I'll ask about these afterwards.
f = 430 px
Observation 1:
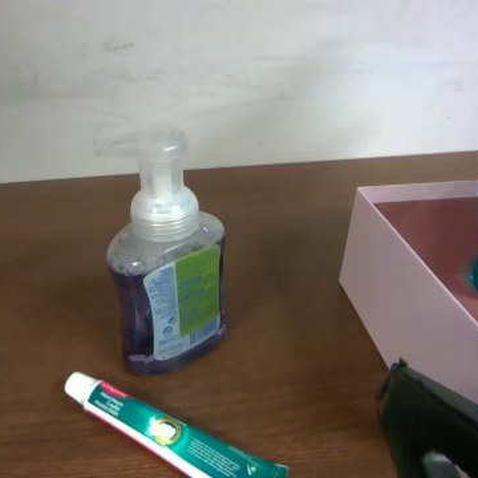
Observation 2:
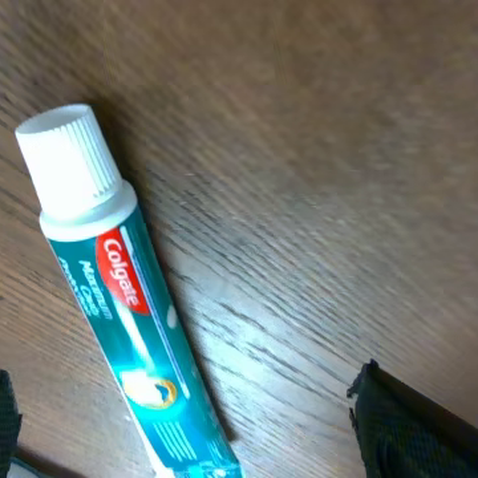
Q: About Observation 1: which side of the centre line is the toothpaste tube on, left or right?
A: left
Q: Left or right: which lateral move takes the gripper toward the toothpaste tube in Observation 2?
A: left
